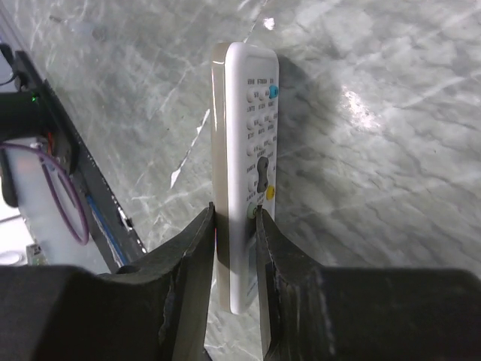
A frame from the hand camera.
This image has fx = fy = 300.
Question: What would the remote control near x=244, y=68 measure tip to tip (inches)?
Answer: Maybe 4.9 inches.

